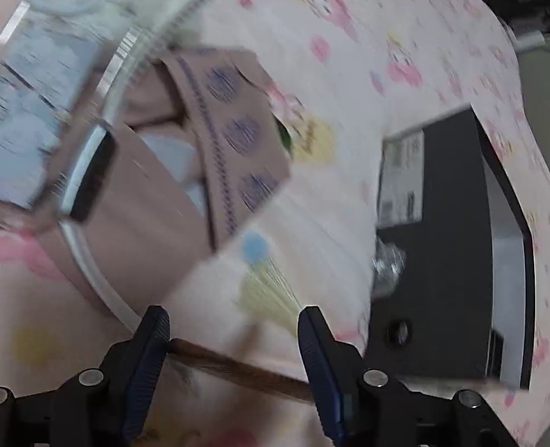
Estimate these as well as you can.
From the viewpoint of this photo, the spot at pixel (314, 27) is 27.5 cm away.
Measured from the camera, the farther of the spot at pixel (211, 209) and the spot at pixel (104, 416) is the spot at pixel (211, 209).
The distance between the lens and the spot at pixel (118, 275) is 13.6 cm.
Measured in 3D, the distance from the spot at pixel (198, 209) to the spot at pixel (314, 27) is 23.0 cm.
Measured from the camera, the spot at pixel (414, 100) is 39.2 cm away.
